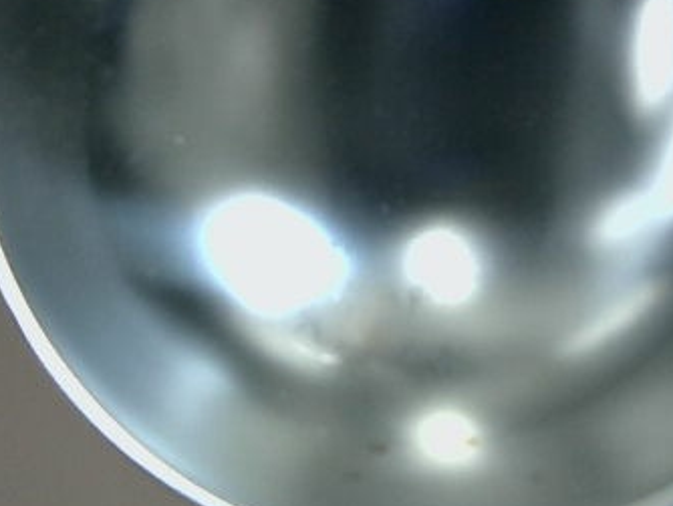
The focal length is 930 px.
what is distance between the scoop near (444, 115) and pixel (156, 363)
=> around 1.6 inches
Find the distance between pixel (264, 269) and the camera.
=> around 3.9 inches
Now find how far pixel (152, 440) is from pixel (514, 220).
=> around 1.7 inches
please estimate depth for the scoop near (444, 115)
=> around 3.9 inches
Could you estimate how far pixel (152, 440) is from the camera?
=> around 3.8 inches
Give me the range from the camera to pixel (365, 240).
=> around 3.9 inches
